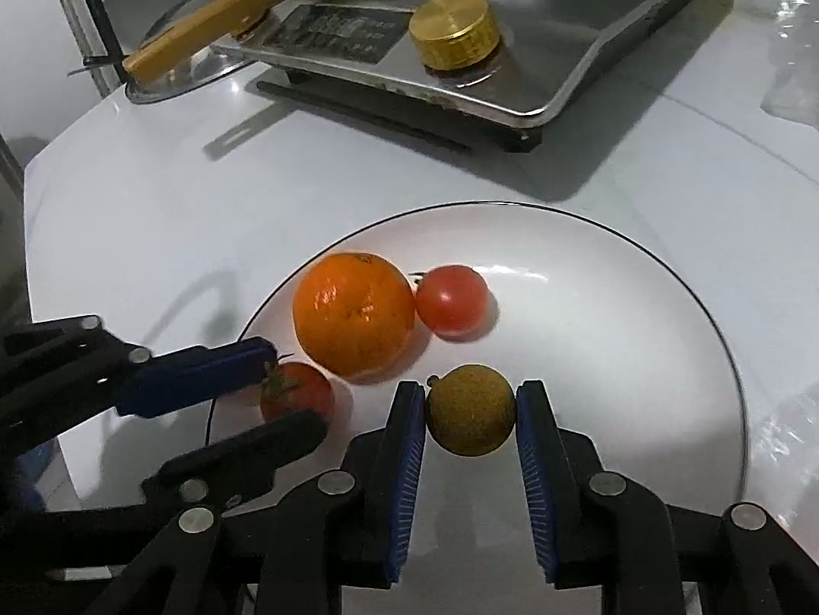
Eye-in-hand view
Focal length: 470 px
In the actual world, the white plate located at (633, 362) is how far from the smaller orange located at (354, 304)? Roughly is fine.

10 centimetres

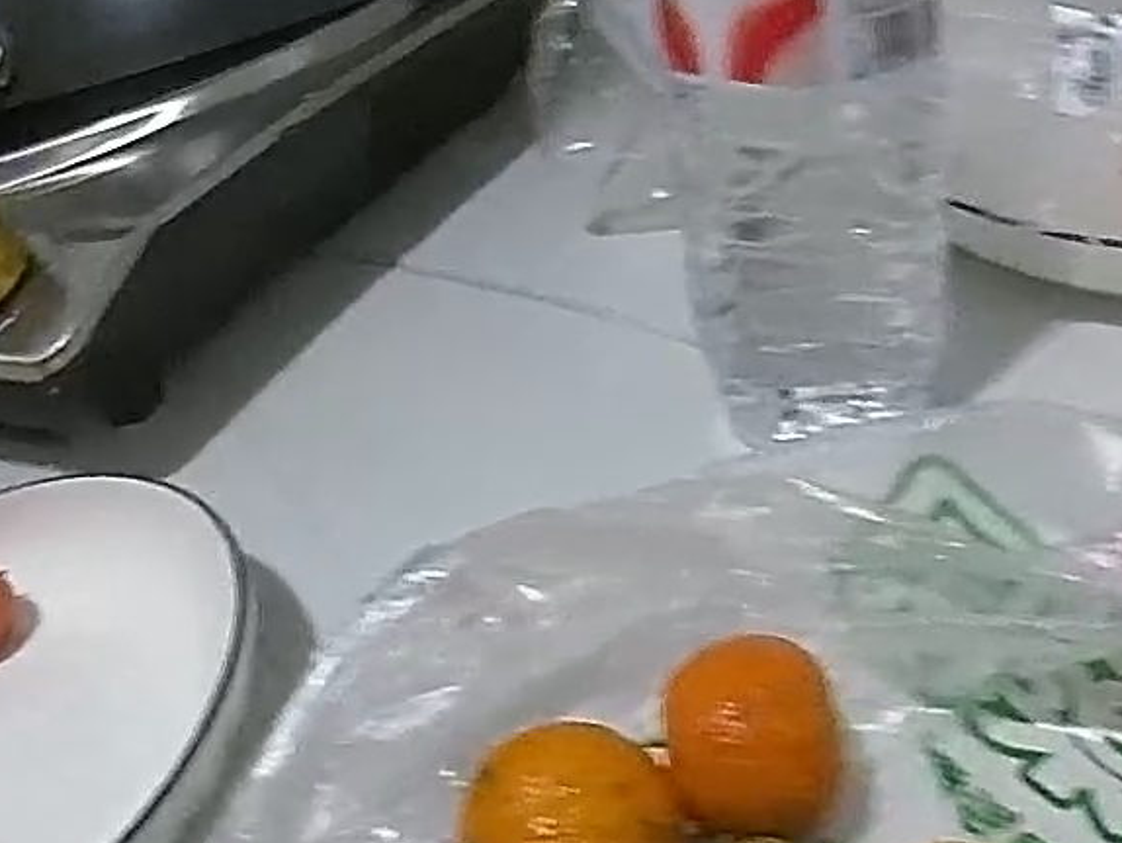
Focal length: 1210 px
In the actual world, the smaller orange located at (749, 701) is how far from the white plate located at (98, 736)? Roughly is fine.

17 centimetres

